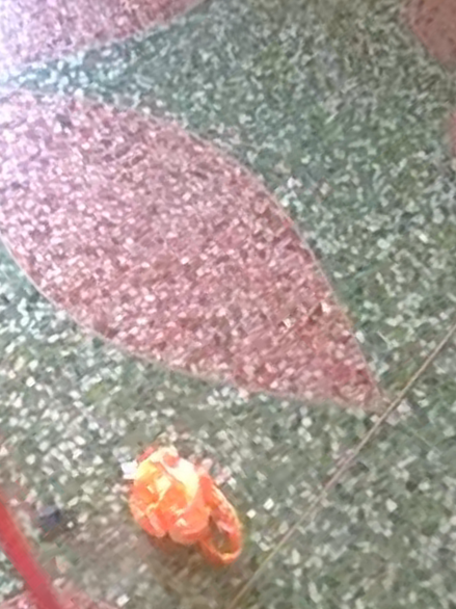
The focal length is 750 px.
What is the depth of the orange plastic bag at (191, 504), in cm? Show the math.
Edges: (136, 459), (236, 559)
Physical size ≈ 19.7 cm
Apparent size = √((236 − 136)² + (559 − 459)²) = 141 px
Distance from the camera = focal length × physical size ÷ apparent size = 750 × 19.7 ÷ 141 = 104.8 cm
